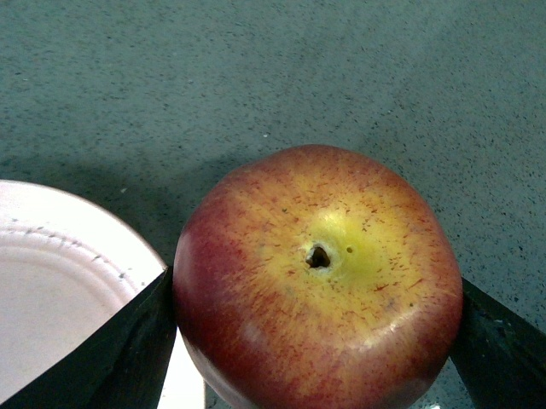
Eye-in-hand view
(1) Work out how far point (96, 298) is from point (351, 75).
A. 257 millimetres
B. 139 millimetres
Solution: A
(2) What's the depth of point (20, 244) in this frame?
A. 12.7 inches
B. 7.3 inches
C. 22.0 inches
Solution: B
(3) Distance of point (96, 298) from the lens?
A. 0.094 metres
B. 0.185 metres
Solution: B
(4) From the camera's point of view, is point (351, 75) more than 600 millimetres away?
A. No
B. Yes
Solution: A
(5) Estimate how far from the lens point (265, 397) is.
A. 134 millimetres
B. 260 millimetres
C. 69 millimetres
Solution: C
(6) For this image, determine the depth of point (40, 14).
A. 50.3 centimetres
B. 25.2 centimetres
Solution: B
